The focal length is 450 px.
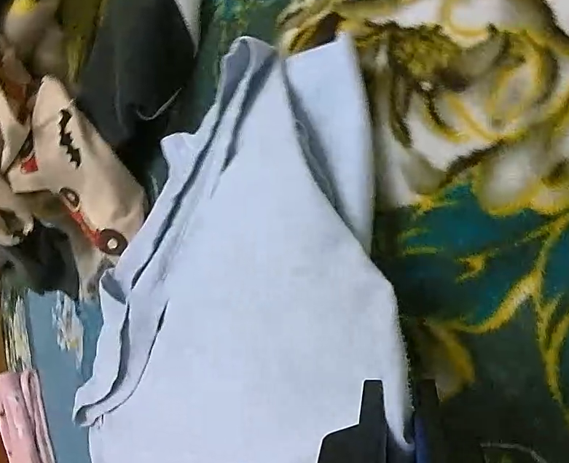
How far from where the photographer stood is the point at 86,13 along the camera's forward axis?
0.361m

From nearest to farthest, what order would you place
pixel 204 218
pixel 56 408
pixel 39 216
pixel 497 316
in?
pixel 497 316, pixel 204 218, pixel 39 216, pixel 56 408

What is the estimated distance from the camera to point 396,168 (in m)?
0.182

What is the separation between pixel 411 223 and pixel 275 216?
62 mm

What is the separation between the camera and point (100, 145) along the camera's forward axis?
1.145ft

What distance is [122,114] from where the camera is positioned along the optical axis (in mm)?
328

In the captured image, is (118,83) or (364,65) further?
(118,83)

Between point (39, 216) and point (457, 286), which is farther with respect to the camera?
point (39, 216)

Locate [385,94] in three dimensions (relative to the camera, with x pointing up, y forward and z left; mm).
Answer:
(62, 191, -43)

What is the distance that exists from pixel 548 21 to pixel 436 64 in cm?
5.2

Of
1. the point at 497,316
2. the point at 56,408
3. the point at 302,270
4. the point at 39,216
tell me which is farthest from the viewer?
the point at 56,408

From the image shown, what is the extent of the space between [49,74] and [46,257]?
0.795 feet

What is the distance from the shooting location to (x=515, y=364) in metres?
0.134

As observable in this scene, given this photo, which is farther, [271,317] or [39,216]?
[39,216]

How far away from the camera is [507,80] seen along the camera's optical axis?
5.82 inches

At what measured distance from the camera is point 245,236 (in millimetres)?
220

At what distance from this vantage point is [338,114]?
0.641 feet

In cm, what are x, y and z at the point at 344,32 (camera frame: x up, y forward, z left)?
(10.4, 21.6, -2.7)

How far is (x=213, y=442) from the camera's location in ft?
0.733

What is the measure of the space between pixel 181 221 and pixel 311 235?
11.9cm

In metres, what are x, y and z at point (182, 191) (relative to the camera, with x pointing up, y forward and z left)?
(0.026, 0.280, 0.066)

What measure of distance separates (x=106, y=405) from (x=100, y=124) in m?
0.221

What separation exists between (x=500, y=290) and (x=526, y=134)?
5.8cm
